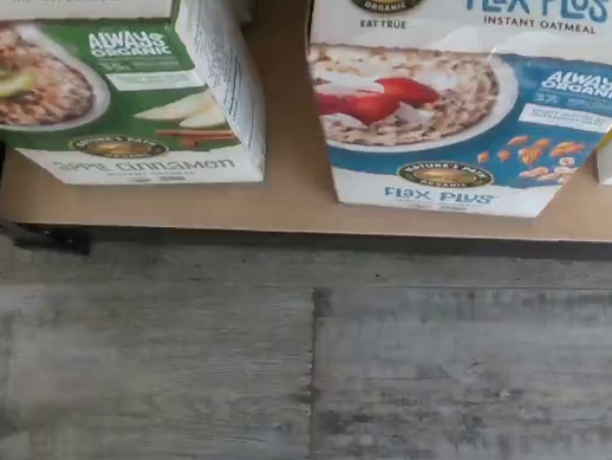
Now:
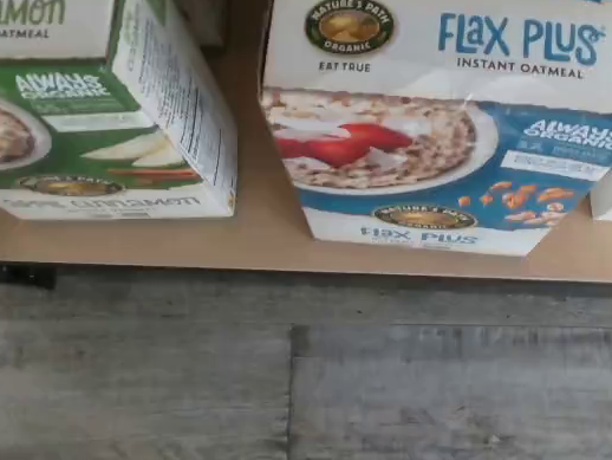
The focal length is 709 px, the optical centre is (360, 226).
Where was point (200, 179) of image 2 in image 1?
[237, 141]
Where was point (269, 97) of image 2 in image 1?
[315, 52]
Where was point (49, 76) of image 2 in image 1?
[118, 34]
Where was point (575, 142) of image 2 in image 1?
[588, 93]
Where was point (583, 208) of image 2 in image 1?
[590, 171]
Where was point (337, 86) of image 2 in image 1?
[375, 42]
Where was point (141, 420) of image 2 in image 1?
[173, 376]
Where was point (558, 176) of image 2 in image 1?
[570, 129]
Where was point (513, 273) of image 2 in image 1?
[524, 234]
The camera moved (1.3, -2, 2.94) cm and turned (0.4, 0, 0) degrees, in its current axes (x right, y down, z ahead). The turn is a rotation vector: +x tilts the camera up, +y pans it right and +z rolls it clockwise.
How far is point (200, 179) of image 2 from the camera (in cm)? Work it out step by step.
Same point in image 1: (237, 141)
Lens distortion: small
Corrected for the turn = (237, 141) rotated by (-0.4, 0, 0) degrees = (237, 146)
Shift in x = 237 - 200 = 37 px
Pixels from centre = 237 - 360 = -123 px
Depth = (focal length * move right - pixels from centre * move ahead) / shift = (709 * 1.3 - (-123) * 2.94) / 37 = (921.7 - (-361.62)) / 37 = 1283.32 / 37 = 34.7 cm
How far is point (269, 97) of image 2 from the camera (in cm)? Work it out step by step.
Same point in image 1: (315, 52)
Lens distortion: small
Corrected for the turn = (315, 52) rotated by (-0.4, 0, 0) degrees = (315, 57)
Shift in x = 315 - 269 = 46 px
Pixels from centre = 315 - 360 = -45 px
Depth = (focal length * move right - pixels from centre * move ahead) / shift = (709 * 1.3 - (-45) * 2.94) / 46 = (921.7 - (-132.3)) / 46 = 1054 / 46 = 22.9 cm
